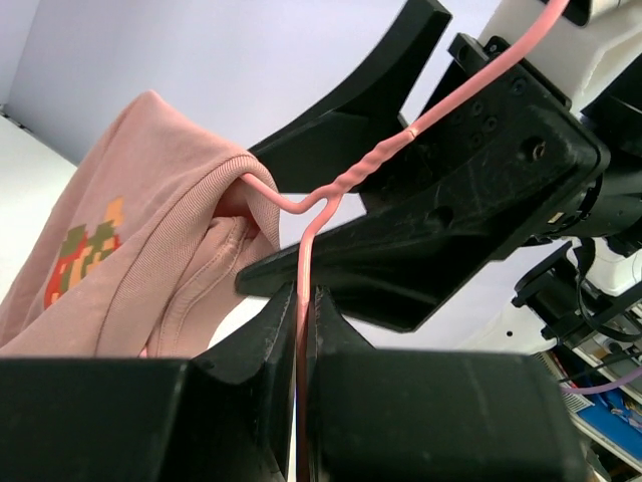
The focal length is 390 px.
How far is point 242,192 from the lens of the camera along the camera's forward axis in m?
0.174

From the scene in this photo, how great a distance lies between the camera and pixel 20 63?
66.0cm

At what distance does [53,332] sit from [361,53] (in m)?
0.594

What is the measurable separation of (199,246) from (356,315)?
76 mm

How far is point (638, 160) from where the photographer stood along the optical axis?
185 millimetres

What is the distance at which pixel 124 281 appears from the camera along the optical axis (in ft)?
0.555

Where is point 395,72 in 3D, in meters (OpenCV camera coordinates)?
(0.034, -0.075, 0.169)

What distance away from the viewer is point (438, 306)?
16.3cm

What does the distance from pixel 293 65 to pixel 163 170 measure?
503 mm

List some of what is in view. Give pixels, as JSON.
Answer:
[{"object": "hanger", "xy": [401, 141]}]

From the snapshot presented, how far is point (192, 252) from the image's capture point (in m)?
0.173

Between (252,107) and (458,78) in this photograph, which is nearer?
(458,78)

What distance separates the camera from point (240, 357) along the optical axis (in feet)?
0.260

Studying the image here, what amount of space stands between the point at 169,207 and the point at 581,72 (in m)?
0.166

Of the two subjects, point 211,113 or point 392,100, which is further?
point 211,113

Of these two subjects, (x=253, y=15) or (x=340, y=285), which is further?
(x=253, y=15)

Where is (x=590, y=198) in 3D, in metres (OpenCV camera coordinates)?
(0.128, -0.023, 0.182)

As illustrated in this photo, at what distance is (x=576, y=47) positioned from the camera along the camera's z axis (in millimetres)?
136
